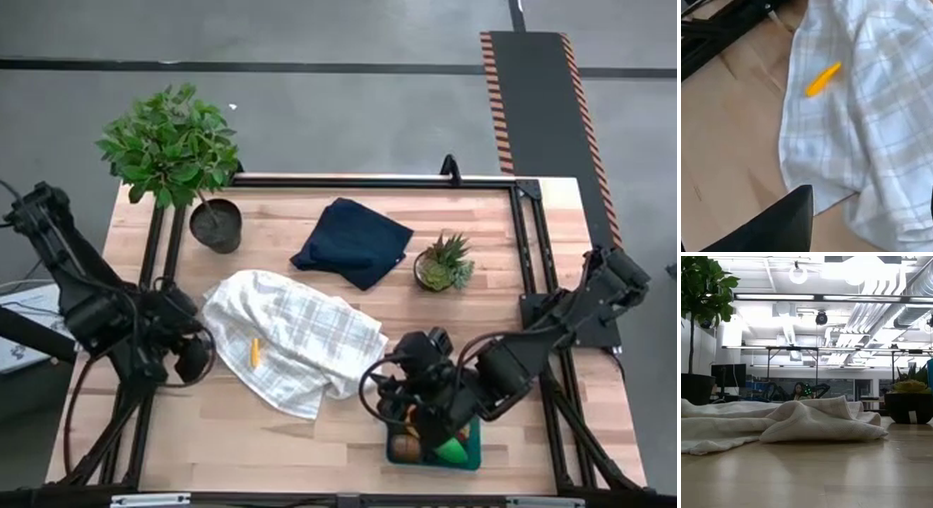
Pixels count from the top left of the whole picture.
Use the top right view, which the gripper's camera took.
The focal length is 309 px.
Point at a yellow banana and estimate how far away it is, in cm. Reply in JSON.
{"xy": [821, 80], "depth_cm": 43.2}
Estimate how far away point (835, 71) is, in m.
0.440
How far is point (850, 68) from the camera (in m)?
0.422
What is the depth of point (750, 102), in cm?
47.6
